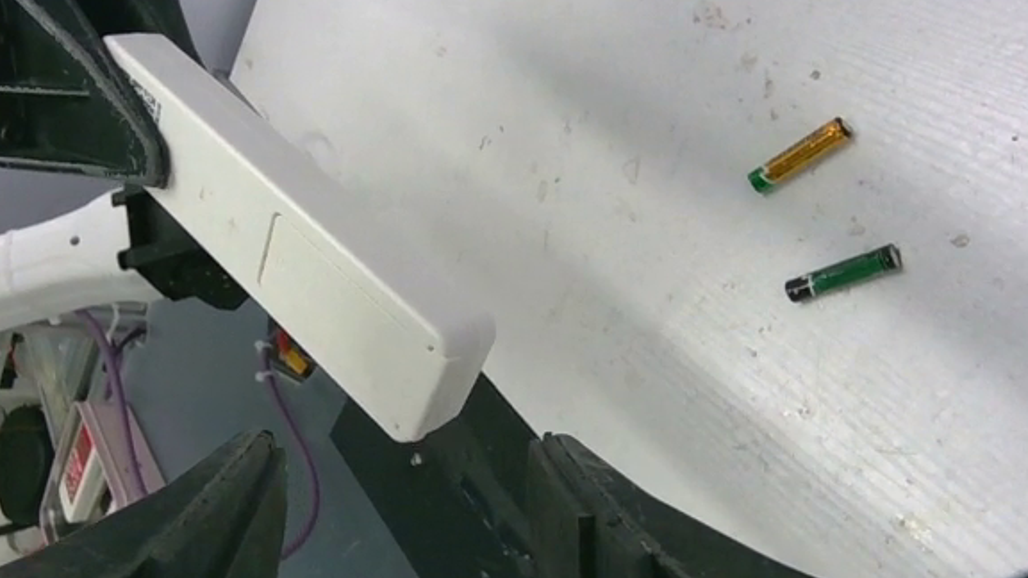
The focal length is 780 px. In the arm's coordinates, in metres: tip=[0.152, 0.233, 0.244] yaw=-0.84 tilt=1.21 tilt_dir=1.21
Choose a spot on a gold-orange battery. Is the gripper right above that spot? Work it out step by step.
Gold-orange battery: at (829, 138)
Going straight down, the gripper lands at: (880, 431)
Offset right in the image ≈ -0.011 m
Offset up in the image ≈ 0.120 m
Image right, in the arm's axes = (cos(yaw), sin(yaw)) = (cos(-0.84), sin(-0.84)) = (0.667, -0.745)
Image up, in the arm's axes = (-sin(yaw), cos(yaw)) = (0.745, 0.667)
Move = offset right × image right + offset up × image up = -0.011 × (0.667, -0.745) + 0.120 × (0.745, 0.667) = (0.082, 0.088) m
Goal = tip + move = (0.152, 0.233) + (0.082, 0.088) = (0.234, 0.321) m
Distance to move = √(0.082² + 0.088²) = 0.120 m
Lined up (within 0.02 m)? 0.120 ≥ 0.02, so no
